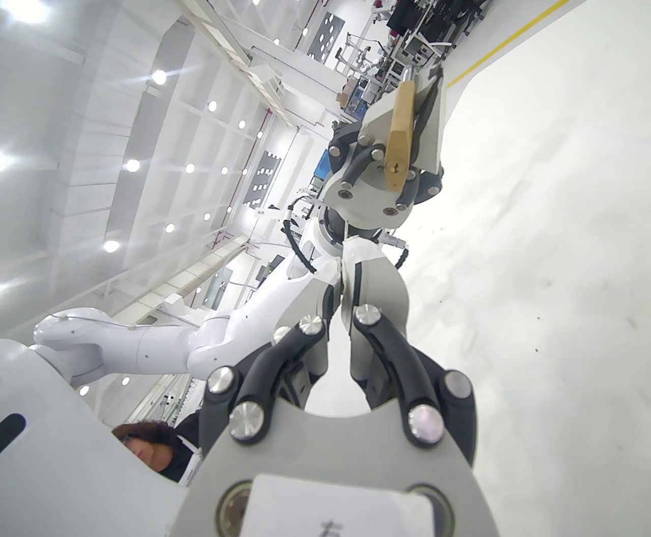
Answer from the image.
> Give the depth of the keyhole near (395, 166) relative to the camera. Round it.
15 centimetres.
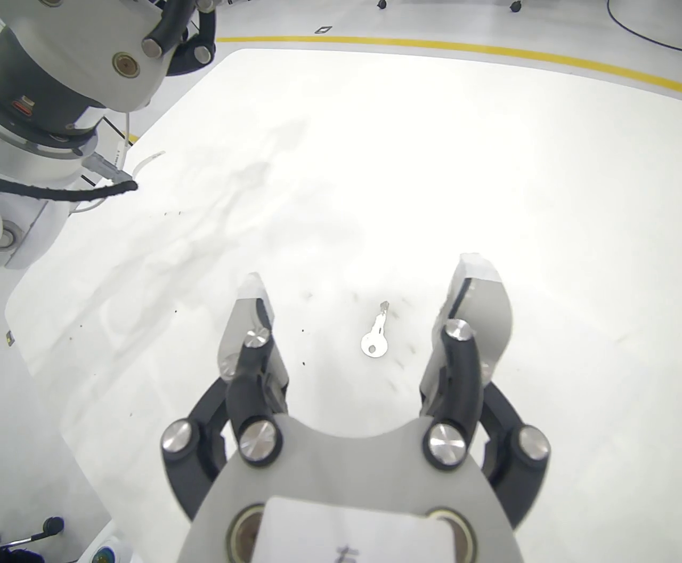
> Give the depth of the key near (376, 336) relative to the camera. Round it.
19 centimetres.
